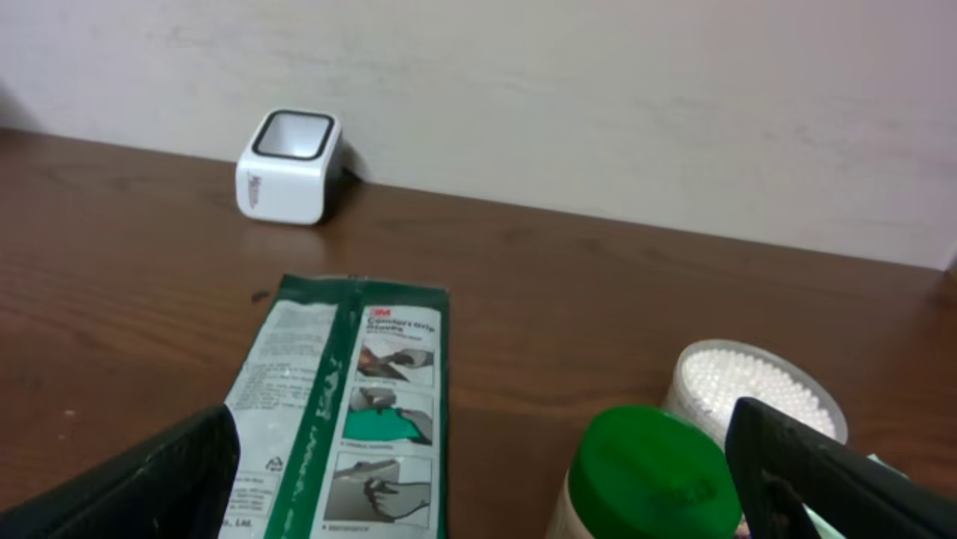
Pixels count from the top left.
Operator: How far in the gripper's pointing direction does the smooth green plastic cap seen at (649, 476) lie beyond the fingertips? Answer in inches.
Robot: ~2.7 in.
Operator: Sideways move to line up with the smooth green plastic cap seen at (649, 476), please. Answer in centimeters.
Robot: 7.0 cm right.
